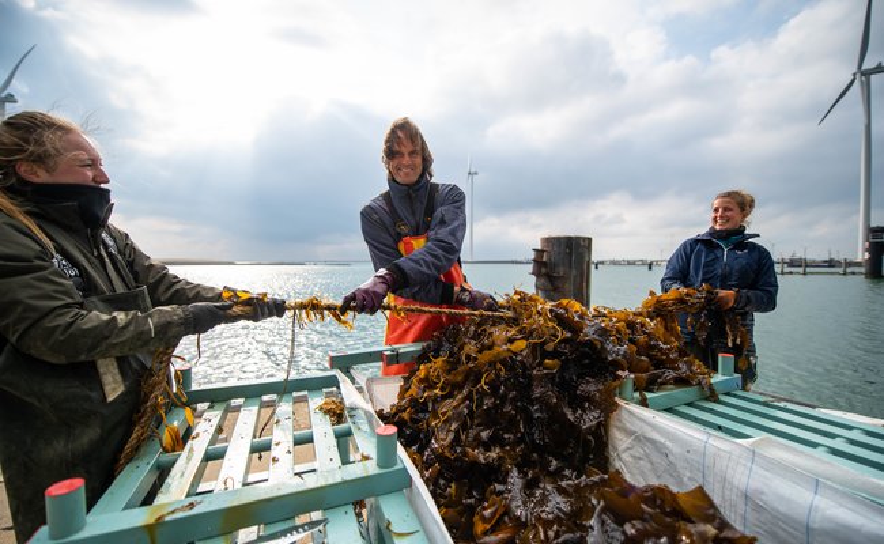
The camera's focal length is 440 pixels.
- the purple glove at (370, 293) depth from viewpoint: 4.9 ft
- the woman in blue jacket at (729, 282) distance from viewpoint: 7.1 ft
- the man in waders at (415, 245) vs the black face covering at (80, 197) depth delta: 2.3 ft
- sensor-to-spot at (750, 301) distance: 6.7 ft
